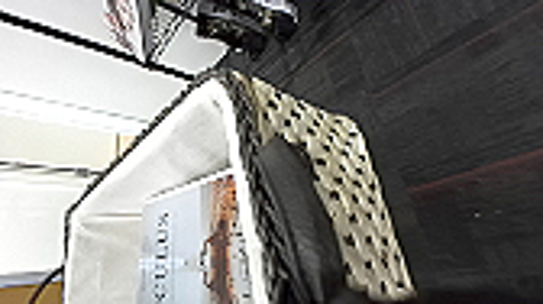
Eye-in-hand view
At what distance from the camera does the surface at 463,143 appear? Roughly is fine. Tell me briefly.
722 millimeters or so.
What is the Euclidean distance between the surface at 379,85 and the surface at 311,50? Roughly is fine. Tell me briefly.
Around 370 millimeters, point to point.
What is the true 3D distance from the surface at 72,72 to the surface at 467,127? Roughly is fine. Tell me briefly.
About 1790 millimeters apart.
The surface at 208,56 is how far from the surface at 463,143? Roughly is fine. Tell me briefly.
Around 1308 millimeters, point to point.
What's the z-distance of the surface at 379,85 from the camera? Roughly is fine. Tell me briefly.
About 918 millimeters from the camera.
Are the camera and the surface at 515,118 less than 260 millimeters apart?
no
